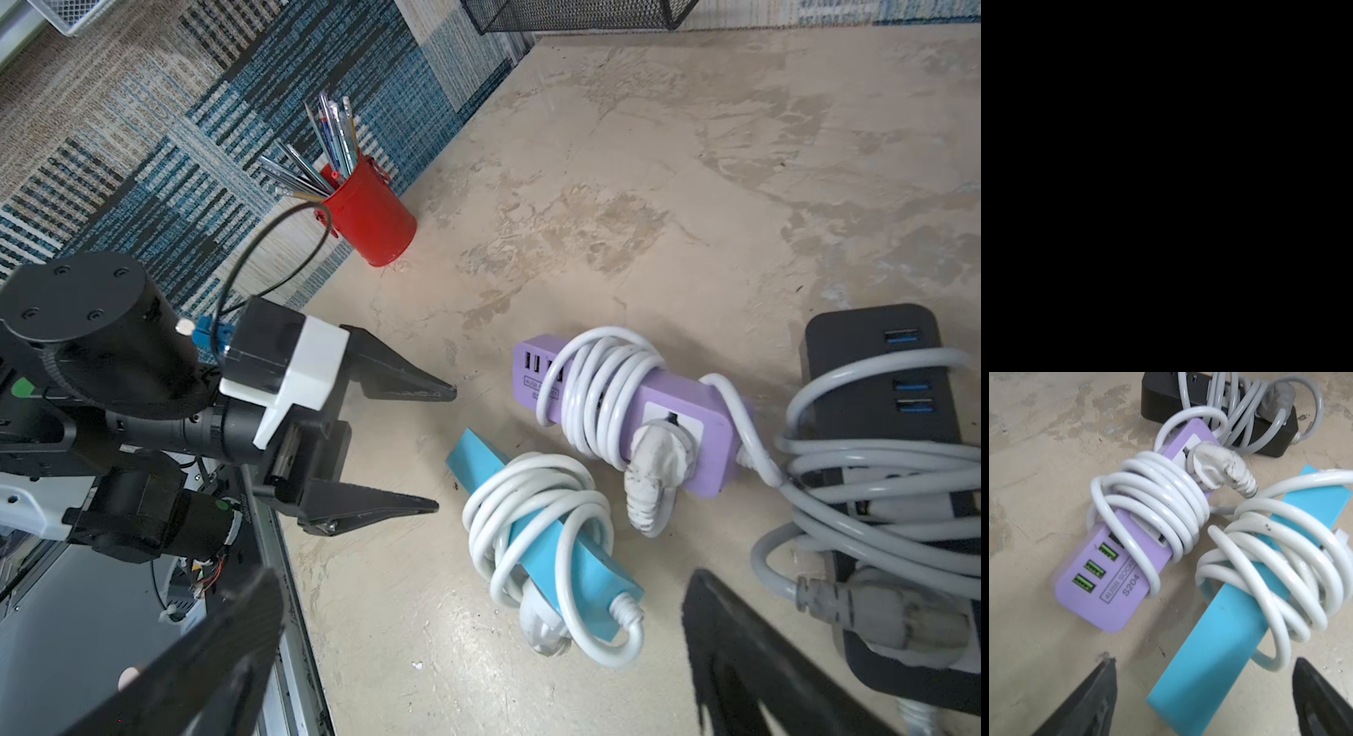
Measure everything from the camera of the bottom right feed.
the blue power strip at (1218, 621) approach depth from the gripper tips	26 millimeters
